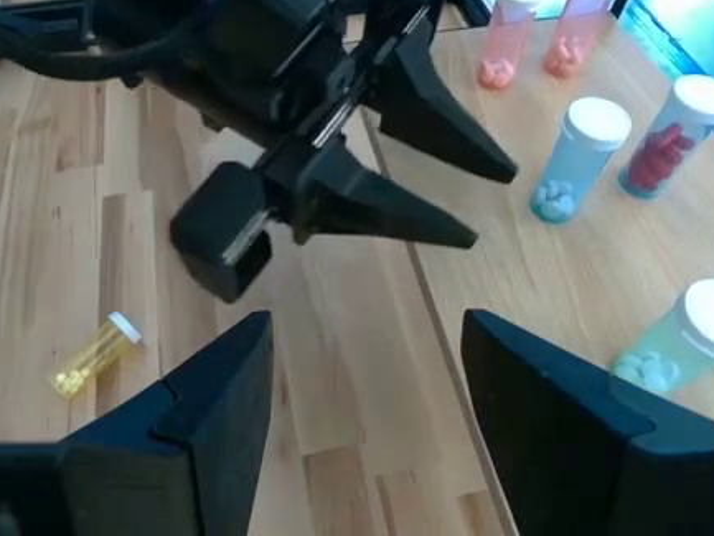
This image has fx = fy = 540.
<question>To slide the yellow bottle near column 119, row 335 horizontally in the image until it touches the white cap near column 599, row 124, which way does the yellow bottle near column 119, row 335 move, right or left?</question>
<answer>right</answer>
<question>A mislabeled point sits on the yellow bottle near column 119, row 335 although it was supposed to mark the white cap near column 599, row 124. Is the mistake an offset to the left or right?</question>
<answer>left</answer>
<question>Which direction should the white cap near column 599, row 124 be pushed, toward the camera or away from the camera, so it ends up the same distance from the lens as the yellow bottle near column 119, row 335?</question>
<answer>away from the camera</answer>
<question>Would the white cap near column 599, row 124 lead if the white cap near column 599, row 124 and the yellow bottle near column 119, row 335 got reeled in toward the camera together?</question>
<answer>yes</answer>
